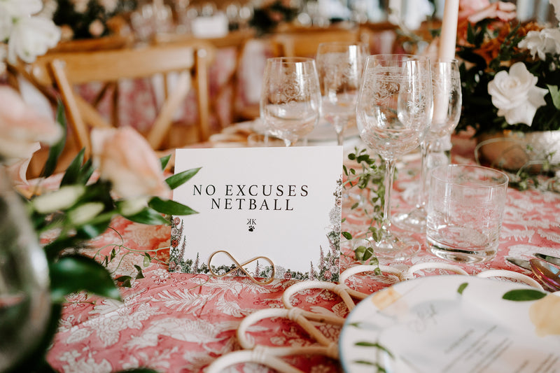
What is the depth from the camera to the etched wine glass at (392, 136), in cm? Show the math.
Edges: (399, 54), (386, 259)
True size across the view ≈ 28.8 cm
Apparent size = sqrt((399 - 386)^2 + (259 - 54)^2) = 205 px
Focal length ≈ 440 px
Distance = focal length * true size / apparent size = 440 * 28.8 / 205 = 61.8 cm
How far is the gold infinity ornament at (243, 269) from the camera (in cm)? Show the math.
Edges: (207, 260), (275, 273)
True size across the view ≈ 9.3 cm
Apparent size = sqrt((275 - 207)^2 + (273 - 260)^2) = 69 px
Distance = focal length * true size / apparent size = 440 * 9.3 / 69 = 59.3 cm
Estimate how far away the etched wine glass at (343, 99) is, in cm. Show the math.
Edges: (362, 43), (339, 145)
True size across the view ≈ 22.3 cm
Apparent size = sqrt((362 - 339)^2 + (145 - 43)^2) = 105 px
Distance = focal length * true size / apparent size = 440 * 22.3 / 105 = 93.4 cm
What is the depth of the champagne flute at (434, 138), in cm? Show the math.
Edges: (454, 59), (411, 229)
True size across the view ≈ 30.4 cm
Apparent size = sqrt((454 - 411)^2 + (229 - 59)^2) = 175 px
Distance = focal length * true size / apparent size = 440 * 30.4 / 175 = 76.4 cm
